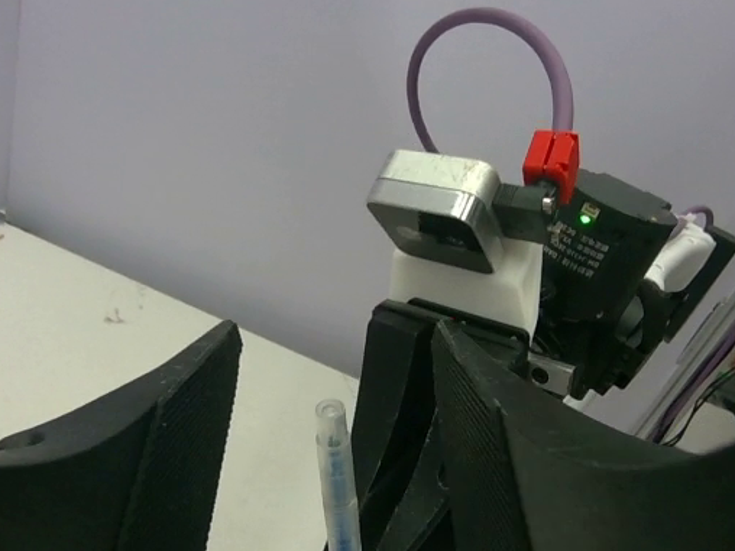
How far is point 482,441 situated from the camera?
0.320 feet

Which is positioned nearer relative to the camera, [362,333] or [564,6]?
[564,6]

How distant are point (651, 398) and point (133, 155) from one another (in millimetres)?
818

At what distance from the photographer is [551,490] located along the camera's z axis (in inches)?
2.70

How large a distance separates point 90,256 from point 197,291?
0.192 metres

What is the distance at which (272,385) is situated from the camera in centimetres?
76.0

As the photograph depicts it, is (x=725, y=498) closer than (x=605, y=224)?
Yes

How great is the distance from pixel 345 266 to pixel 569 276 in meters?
0.583

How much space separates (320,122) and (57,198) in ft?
1.498

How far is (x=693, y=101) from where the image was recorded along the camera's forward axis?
63.6 cm

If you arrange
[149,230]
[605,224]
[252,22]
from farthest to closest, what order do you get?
[149,230]
[252,22]
[605,224]

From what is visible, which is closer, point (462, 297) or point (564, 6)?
point (462, 297)

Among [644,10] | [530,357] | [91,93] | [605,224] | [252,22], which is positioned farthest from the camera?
[91,93]

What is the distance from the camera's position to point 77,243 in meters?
0.901

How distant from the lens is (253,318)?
883 mm

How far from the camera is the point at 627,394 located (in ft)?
2.617

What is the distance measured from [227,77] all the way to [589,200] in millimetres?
625

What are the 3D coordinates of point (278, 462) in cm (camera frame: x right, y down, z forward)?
(-10.3, 21.5, 65.1)

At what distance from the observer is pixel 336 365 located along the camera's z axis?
0.889 m

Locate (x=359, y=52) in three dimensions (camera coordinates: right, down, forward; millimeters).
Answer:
(-10, -277, 695)

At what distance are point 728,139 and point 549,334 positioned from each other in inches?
21.01

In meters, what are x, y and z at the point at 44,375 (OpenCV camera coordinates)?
(-0.370, 0.114, 0.637)

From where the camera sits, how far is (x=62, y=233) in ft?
2.950
